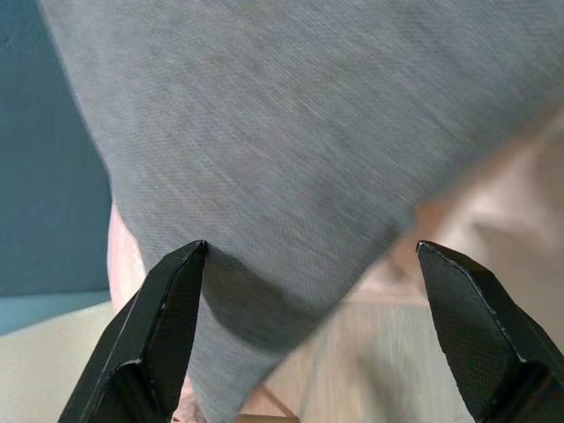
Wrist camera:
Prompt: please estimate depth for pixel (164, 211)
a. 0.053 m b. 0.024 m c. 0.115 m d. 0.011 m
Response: c.

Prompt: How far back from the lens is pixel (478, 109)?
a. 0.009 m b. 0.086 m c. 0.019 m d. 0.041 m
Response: b.

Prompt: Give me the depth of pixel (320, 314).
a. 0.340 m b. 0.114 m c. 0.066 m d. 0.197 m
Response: b.

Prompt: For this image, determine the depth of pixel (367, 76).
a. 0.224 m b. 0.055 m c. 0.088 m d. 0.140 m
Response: c.

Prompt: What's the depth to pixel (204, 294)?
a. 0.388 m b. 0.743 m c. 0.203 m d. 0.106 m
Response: d.

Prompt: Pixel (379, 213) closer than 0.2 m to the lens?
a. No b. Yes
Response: b.

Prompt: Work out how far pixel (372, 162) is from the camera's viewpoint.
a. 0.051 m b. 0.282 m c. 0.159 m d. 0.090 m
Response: d.

